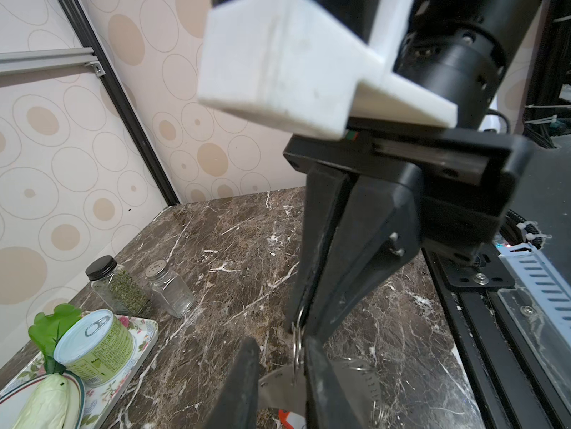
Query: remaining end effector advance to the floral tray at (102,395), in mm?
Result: 126 mm along the approach axis.
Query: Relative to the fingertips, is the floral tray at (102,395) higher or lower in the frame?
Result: The floral tray at (102,395) is lower in the frame.
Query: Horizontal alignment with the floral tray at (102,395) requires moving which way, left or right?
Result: Left, as far as I can tell.
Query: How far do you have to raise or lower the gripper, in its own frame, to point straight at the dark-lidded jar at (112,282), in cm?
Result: Move 18.0 cm down.
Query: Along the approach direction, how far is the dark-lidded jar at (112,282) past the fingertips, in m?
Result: Close to 0.247 m.
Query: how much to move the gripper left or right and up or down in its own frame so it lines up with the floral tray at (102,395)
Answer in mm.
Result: It's 235 mm left and 258 mm down.
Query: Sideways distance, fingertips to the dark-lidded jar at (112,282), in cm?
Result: 27.0 cm left.
